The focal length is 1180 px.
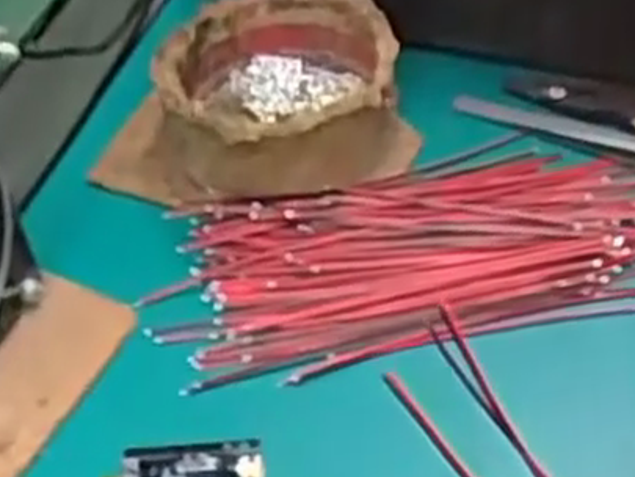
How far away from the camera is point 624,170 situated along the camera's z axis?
423 millimetres

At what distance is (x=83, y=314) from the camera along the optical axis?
0.405m

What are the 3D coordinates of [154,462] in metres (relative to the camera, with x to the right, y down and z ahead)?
(-0.048, 0.067, 0.362)

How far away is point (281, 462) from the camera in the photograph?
35.5 centimetres

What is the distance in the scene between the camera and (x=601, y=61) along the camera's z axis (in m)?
0.444

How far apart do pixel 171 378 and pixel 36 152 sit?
14.7 cm

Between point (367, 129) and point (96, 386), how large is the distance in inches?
4.90

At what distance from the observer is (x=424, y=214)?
1.353 ft

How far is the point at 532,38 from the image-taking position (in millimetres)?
450

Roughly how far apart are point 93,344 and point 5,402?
3.3 cm

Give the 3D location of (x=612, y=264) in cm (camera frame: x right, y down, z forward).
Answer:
(10.0, 0.9, 39.4)

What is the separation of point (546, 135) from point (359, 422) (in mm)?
142

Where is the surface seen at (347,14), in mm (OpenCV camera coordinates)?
(12, -86, 454)

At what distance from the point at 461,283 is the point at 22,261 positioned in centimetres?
14.5

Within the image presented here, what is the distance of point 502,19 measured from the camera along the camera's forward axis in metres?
0.450

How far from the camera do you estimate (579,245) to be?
1.304ft

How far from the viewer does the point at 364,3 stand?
1.447 feet
